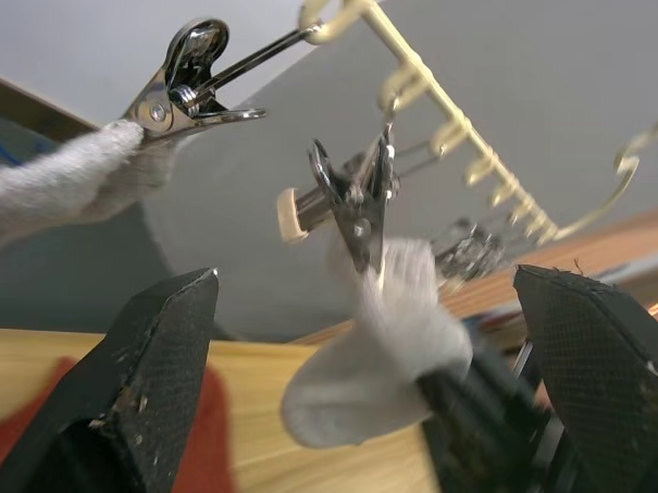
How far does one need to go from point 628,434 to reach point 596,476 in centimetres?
1.2

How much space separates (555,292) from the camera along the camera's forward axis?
8.9 cm

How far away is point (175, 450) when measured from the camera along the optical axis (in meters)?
0.073

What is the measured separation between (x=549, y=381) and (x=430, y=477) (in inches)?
24.44

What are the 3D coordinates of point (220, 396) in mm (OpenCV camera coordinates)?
(-90, 124, 356)

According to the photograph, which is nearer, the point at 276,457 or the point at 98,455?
the point at 98,455

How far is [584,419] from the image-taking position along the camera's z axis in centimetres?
7.7

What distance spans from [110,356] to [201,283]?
3.1 centimetres

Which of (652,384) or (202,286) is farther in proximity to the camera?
(202,286)

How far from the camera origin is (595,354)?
74mm

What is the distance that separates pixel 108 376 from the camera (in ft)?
0.205

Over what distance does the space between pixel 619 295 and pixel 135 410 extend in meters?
0.083

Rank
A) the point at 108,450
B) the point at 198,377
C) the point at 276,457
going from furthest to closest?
the point at 276,457 → the point at 198,377 → the point at 108,450

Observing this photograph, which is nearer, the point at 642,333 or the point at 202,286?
the point at 642,333

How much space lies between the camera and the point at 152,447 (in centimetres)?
6.6

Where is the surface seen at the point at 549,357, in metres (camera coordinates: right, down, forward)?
(0.047, 0.023, 0.090)

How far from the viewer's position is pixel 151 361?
0.223 feet

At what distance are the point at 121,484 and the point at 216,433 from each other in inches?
12.13

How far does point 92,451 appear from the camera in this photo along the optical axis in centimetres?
5.9

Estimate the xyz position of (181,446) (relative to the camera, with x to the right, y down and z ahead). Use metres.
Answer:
(-0.026, 0.035, 0.075)

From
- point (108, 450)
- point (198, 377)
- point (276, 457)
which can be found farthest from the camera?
point (276, 457)

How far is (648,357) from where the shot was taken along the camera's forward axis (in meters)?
0.063

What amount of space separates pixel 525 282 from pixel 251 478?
0.328m
